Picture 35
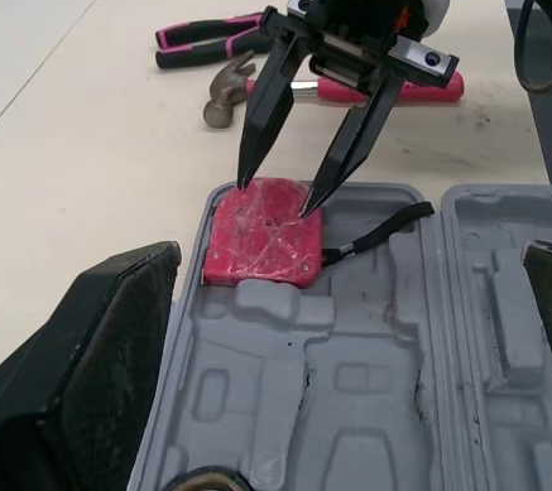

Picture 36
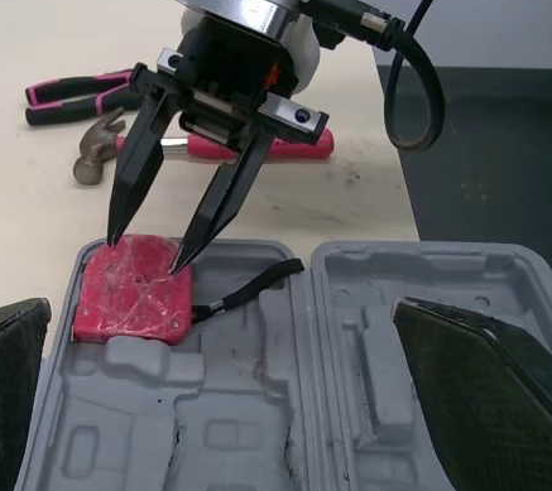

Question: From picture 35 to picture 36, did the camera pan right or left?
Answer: right

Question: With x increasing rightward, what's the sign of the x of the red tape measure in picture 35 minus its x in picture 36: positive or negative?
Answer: positive

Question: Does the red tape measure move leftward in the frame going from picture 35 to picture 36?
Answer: yes

